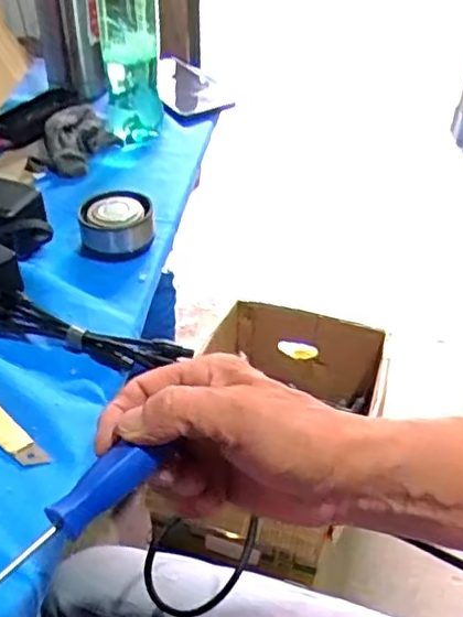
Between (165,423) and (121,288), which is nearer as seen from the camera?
(165,423)

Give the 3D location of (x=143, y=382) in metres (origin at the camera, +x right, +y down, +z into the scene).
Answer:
(-0.043, 0.036, 0.328)

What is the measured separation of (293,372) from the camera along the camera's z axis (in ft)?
4.31

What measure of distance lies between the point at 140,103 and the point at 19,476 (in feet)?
1.64

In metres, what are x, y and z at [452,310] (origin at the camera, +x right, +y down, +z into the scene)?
(0.467, 0.013, 1.525)

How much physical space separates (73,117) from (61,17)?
0.16 meters

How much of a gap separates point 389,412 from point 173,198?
0.87 m

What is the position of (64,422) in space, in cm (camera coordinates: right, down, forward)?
(-11.6, 7.9, 45.8)

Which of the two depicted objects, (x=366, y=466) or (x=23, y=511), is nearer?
(x=366, y=466)

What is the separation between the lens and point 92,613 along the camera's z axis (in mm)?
515

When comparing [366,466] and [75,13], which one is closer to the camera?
[366,466]

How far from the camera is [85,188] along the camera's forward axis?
702mm

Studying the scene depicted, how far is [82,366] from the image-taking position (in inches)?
19.81

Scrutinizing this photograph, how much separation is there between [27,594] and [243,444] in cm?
16.9

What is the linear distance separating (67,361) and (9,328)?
63 mm

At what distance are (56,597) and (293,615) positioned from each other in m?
0.21

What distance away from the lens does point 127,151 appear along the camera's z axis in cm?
77.9

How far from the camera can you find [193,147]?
792 mm

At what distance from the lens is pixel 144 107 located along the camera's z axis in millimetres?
801

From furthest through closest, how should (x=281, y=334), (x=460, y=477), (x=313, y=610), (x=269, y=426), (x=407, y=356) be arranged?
(x=407, y=356), (x=281, y=334), (x=313, y=610), (x=460, y=477), (x=269, y=426)

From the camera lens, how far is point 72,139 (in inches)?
29.96

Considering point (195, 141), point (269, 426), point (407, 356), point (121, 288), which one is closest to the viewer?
point (269, 426)

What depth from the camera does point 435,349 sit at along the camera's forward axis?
1468 mm
